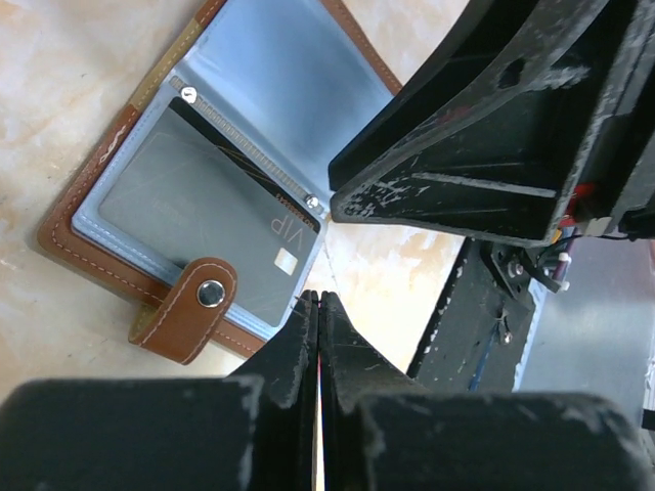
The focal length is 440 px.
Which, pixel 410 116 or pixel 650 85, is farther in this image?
pixel 410 116

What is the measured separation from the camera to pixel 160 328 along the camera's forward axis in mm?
145

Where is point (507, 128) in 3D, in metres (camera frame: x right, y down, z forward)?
(0.057, -0.037, 0.141)

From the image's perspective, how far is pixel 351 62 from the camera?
8.14 inches

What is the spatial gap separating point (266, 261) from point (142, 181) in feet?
0.192

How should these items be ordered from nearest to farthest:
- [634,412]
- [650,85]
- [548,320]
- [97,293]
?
[650,85] < [97,293] < [548,320] < [634,412]

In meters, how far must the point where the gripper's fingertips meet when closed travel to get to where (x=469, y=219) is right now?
0.066

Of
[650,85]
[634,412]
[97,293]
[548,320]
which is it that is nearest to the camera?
[650,85]

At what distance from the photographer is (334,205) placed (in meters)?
0.166

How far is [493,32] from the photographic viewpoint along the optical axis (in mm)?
146

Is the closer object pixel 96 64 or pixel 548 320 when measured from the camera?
pixel 96 64

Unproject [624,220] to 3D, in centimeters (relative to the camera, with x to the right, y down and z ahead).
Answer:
(21.4, -1.8, 31.9)

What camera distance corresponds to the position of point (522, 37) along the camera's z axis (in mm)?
120

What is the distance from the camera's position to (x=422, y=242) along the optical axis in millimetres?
284

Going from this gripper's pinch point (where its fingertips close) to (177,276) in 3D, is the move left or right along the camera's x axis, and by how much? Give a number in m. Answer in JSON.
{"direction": "left", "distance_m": 0.051}

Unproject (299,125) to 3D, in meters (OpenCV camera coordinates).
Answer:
(-0.013, -0.053, 0.195)

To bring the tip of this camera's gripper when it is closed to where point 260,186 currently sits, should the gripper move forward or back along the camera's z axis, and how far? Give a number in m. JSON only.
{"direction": "forward", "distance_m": 0.034}

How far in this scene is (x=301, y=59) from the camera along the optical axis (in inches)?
7.49

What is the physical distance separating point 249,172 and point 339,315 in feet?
0.276

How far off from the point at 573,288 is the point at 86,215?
1.542ft

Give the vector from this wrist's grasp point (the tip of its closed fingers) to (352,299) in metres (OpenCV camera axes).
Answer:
(0.016, 0.009, 0.087)

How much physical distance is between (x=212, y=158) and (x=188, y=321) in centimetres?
6.2

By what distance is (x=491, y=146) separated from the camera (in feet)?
0.483

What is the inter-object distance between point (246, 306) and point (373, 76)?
126mm

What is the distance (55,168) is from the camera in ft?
0.461

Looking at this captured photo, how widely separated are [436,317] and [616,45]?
0.206 meters

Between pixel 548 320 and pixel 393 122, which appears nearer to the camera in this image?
pixel 393 122
